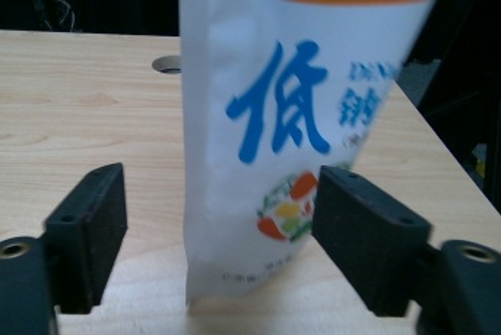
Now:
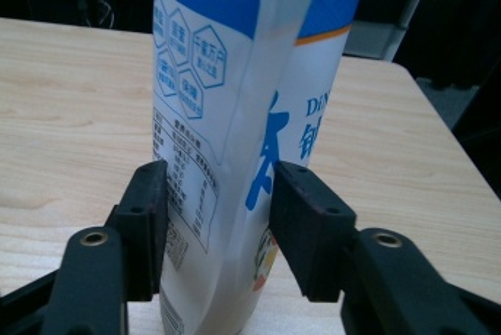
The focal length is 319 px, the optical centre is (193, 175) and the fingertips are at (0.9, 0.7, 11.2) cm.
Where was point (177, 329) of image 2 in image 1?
out of view
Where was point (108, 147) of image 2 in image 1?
[66, 163]
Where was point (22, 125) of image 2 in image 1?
out of view
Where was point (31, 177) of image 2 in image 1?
out of view
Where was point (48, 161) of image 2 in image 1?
out of view
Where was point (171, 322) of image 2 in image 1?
out of view
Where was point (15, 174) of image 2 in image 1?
out of view
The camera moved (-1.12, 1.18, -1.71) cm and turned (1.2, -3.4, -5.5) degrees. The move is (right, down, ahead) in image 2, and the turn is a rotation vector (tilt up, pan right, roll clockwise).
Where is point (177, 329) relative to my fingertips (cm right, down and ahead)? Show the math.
In image 1: out of view, so can't triangulate
Estimated depth: about 13.4 cm
Right of the camera = (x - centre x) * depth / focal length = (177 - 193) * 13.4 / 319 = -0.7 cm
Down from the camera = (y - centre y) * depth / focal length = (329 - 175) * 13.4 / 319 = 6.5 cm
From the fingertips = (right, down, depth) - fingertips = (-0.7, 6.5, 13.4) - (0.9, 0.7, 11.2) = (-1.6, 5.8, 2.2) cm
Would closing now pinch that exact spot? no
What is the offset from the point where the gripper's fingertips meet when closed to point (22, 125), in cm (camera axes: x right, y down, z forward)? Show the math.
In image 1: out of view, so can't triangulate
Estimated depth: about 29.0 cm
Right of the camera: about -15.7 cm
Down from the camera: about -4.6 cm
From the fingertips = (right, down, depth) - fingertips = (-15.7, -4.6, 29.0) - (0.9, 0.7, 11.2) = (-16.6, -5.3, 17.8) cm
Would closing now pinch that exact spot? no
